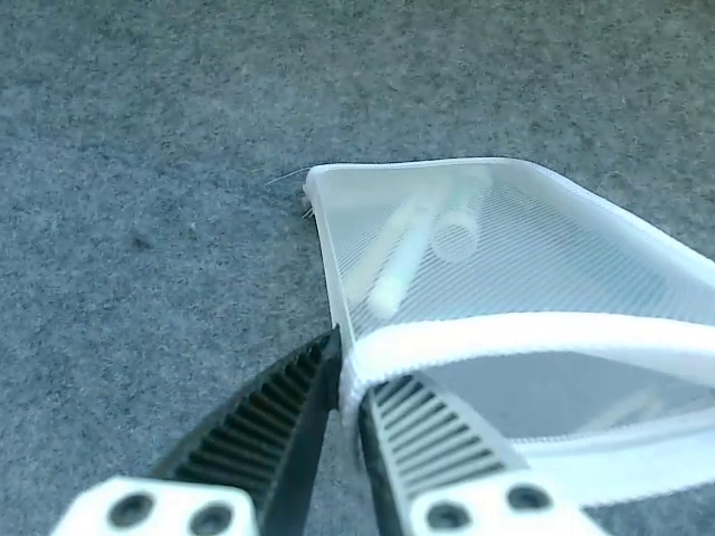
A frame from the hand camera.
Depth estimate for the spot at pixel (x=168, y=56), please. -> Maybe 13.2 inches.
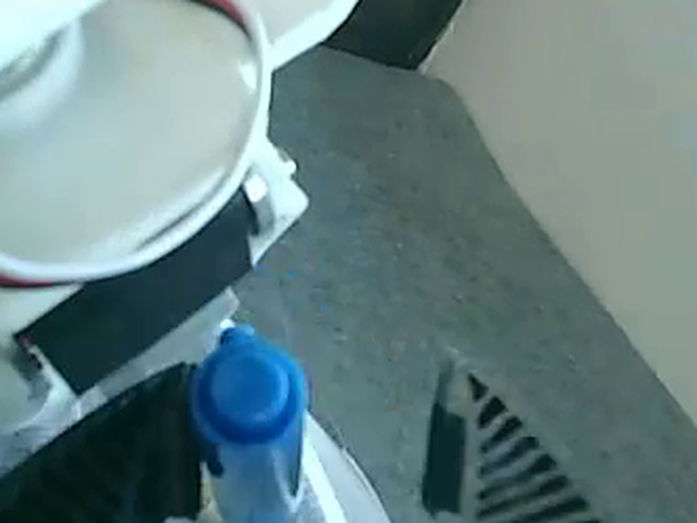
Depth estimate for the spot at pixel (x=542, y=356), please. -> Maybe 21.2 inches.
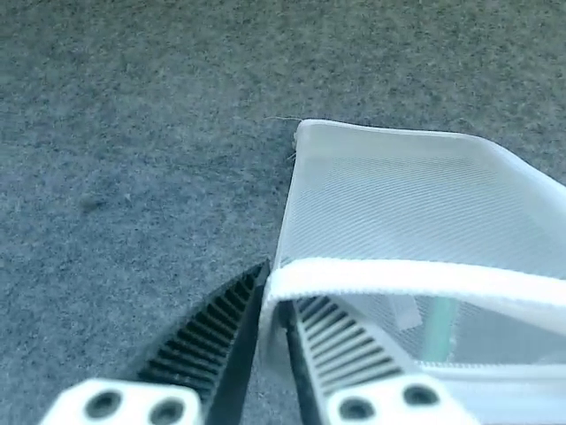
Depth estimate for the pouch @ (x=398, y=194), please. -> Maybe 10.3 inches.
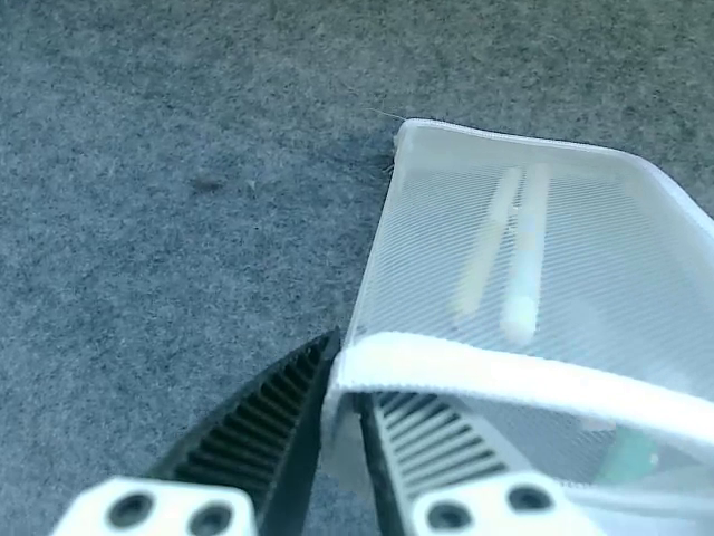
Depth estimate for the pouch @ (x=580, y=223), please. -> Maybe 9.8 inches.
